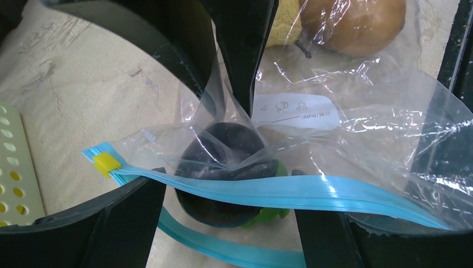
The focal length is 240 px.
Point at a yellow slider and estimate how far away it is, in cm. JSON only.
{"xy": [106, 163], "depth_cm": 13.2}
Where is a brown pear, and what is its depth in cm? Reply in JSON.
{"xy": [351, 19], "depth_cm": 18.1}
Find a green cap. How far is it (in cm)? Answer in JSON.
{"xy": [223, 148], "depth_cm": 14.1}
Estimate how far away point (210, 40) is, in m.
0.130
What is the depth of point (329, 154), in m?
0.183
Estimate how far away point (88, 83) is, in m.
0.245
